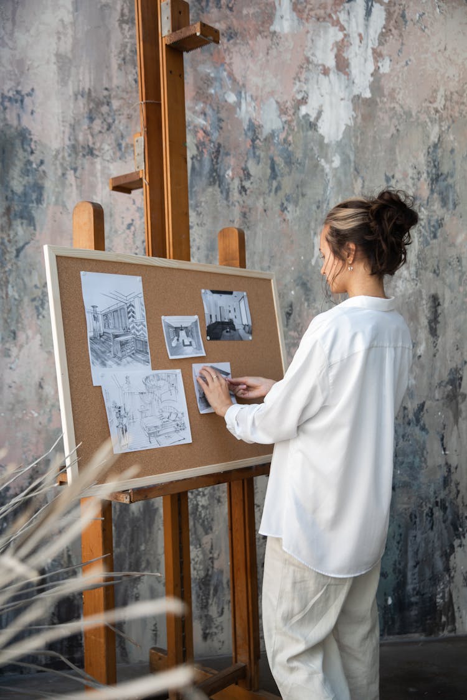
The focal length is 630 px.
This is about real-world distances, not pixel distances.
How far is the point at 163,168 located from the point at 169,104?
7.8 inches

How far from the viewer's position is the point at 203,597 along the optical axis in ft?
10.2

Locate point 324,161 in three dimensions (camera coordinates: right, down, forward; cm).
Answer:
(46, -95, 317)

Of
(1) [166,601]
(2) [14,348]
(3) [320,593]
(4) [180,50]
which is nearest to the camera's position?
(1) [166,601]

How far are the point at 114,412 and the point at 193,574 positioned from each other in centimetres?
173

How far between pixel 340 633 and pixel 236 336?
94 centimetres

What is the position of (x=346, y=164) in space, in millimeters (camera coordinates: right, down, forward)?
(571, -937, 3180)

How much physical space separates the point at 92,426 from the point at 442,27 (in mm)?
2819

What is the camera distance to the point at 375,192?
3193mm

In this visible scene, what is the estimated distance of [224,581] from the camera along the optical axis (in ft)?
10.3

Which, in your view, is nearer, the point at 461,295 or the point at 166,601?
the point at 166,601

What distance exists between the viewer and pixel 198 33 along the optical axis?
1881 mm

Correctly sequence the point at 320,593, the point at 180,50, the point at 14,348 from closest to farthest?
the point at 320,593, the point at 180,50, the point at 14,348

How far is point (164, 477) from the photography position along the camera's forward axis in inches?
67.9

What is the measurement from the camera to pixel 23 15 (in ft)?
9.31

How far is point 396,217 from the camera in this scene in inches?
63.6

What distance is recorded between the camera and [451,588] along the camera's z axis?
3.26m

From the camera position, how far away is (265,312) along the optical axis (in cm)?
224

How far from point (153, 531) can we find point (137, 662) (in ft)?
2.02

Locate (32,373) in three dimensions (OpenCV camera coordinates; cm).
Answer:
(-90, 10, 283)

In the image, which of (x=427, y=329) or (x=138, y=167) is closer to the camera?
(x=138, y=167)

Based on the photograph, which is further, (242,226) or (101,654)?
(242,226)

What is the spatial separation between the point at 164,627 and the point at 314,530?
176 cm
